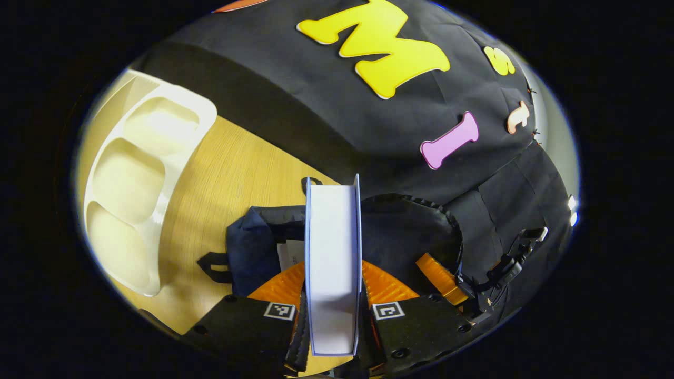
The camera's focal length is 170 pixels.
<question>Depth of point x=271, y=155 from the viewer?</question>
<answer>46.3 cm.</answer>
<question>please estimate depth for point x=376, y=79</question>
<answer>34.8 cm.</answer>
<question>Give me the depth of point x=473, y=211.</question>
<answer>67.0 cm.</answer>
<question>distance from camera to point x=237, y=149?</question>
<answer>36.2 cm.</answer>
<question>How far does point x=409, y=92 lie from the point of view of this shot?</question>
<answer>39.2 cm.</answer>
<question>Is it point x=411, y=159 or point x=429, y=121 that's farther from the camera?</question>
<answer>Point x=411, y=159.</answer>
